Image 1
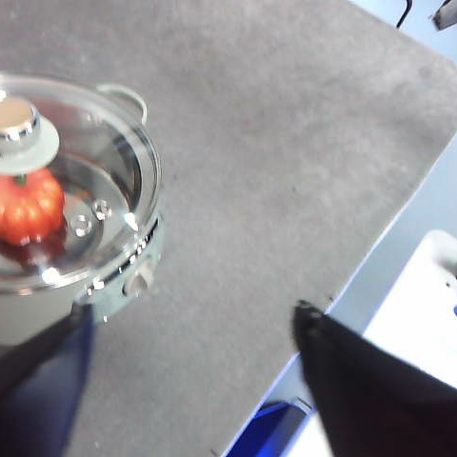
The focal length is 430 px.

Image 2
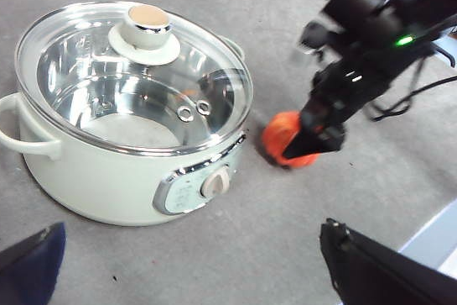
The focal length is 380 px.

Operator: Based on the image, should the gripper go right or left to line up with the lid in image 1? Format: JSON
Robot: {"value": "left"}
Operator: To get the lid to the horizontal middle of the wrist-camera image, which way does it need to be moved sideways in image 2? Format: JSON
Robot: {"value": "right"}
